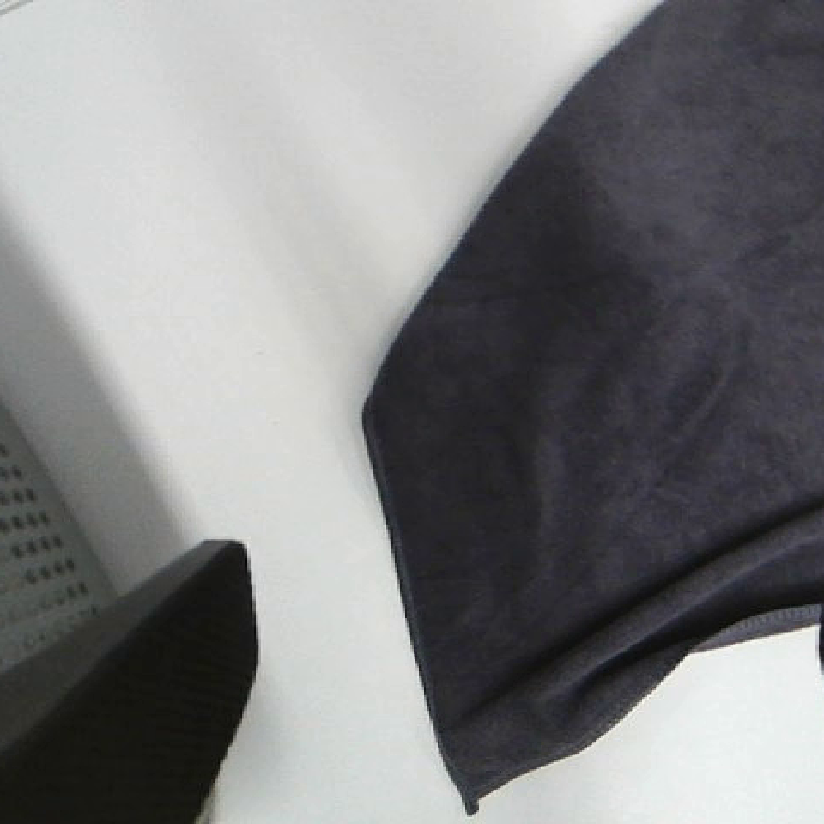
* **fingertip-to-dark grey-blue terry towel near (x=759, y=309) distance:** 11.7 inches
